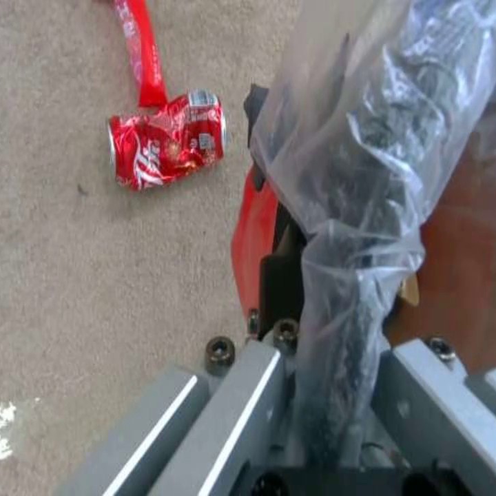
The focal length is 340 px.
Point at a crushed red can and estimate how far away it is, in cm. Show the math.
Position in the image: (157, 149)
Opposite edges: (111, 159), (225, 123)
Apparent size = √((225 − 111)² + (159 − 123)²) = 120 px
Actual size ≈ 12.5 cm
Depth = focal length × actual size / apparent size = 340 × 12.5 / 120 = 35.4 cm
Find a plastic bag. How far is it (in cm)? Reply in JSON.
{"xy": [382, 88], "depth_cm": 7.8}
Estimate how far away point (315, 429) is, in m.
0.09
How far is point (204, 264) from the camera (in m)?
0.42
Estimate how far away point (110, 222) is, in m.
0.38
